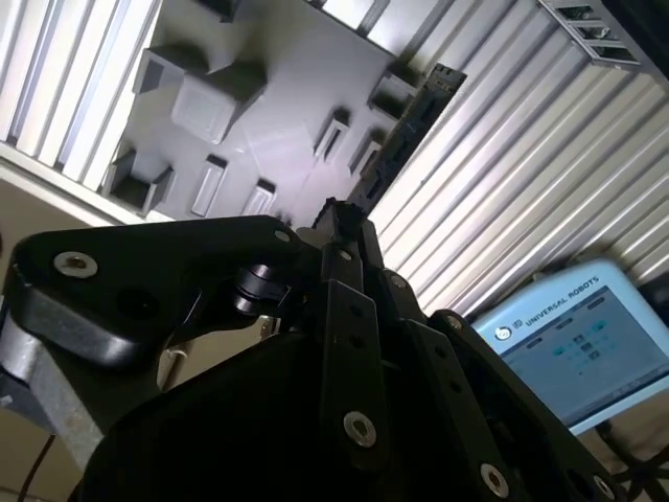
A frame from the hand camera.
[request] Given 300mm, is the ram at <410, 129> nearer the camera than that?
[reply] yes
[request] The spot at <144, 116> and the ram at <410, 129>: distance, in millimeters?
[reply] About 277mm.
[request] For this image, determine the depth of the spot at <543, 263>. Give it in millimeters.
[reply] Maybe 418mm.
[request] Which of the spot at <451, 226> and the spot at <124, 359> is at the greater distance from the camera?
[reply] It would be the spot at <451, 226>.
